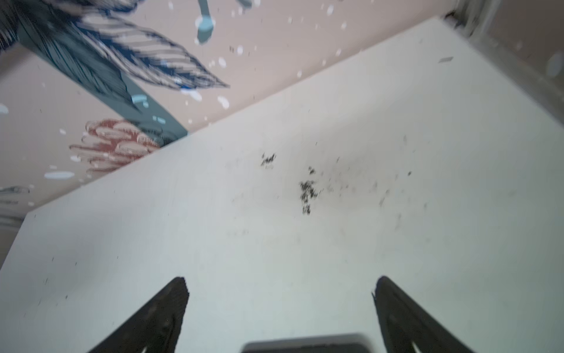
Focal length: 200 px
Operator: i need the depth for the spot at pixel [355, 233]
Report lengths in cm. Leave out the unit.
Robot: 24.0
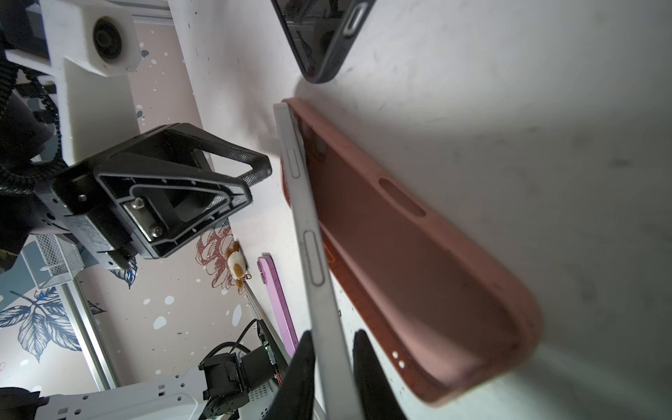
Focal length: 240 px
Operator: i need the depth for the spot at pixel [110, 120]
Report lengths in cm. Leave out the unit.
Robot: 15.3
